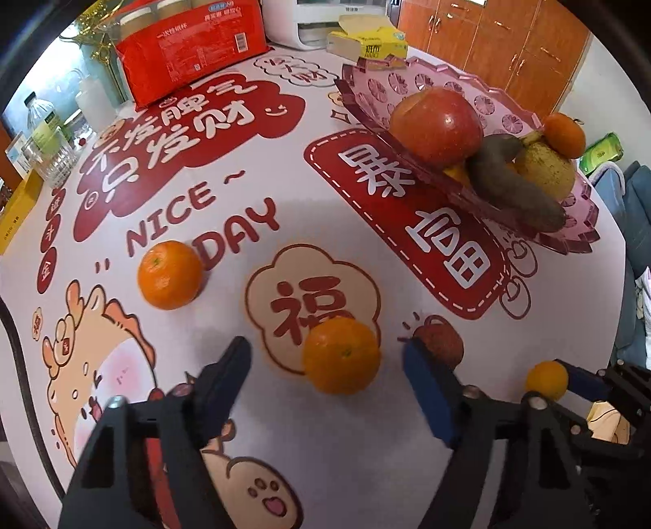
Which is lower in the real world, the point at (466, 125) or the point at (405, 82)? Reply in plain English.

It's the point at (405, 82).

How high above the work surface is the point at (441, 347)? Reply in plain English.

Its height is 2.3 centimeters.

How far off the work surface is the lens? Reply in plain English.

The camera is at 14.8 centimeters.

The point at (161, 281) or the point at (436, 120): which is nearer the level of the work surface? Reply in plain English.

It's the point at (161, 281).

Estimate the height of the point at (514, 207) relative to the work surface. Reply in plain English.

Its height is 6.9 centimeters.

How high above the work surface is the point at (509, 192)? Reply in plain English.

Its height is 7.1 centimeters.

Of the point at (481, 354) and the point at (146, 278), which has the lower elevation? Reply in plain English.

It's the point at (481, 354).

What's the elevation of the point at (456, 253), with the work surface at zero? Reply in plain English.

Its height is 0.0 centimeters.

